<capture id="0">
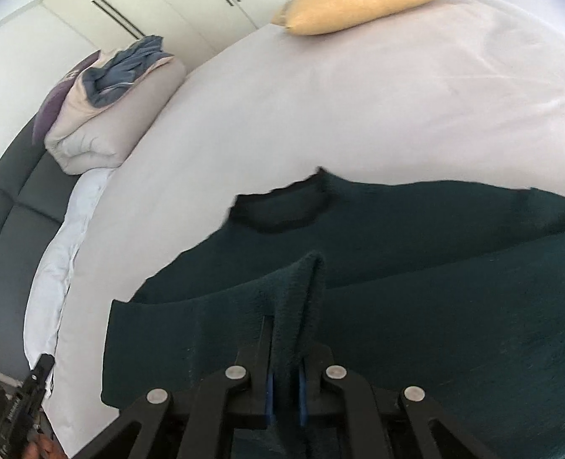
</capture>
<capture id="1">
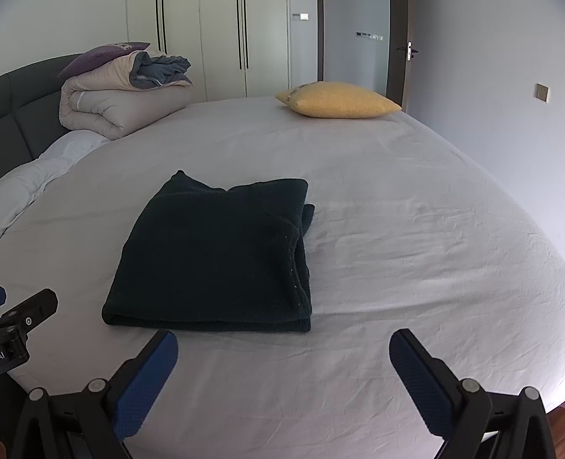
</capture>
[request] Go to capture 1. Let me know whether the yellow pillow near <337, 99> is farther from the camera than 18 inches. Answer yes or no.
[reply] yes
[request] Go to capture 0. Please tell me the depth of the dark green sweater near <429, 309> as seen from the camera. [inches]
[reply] 4.7
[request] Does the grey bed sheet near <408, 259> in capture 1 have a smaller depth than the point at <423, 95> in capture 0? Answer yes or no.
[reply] no
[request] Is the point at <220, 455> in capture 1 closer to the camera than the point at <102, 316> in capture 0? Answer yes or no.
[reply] yes
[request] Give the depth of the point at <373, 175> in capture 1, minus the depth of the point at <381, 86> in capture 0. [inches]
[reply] 9.1
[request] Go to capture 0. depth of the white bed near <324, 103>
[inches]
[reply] 12.1
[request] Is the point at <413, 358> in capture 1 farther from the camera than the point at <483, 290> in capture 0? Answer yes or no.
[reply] no
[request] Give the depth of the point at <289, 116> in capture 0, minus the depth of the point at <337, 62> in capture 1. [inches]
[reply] -97.3
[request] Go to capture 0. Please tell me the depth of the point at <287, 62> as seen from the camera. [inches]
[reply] 18.6
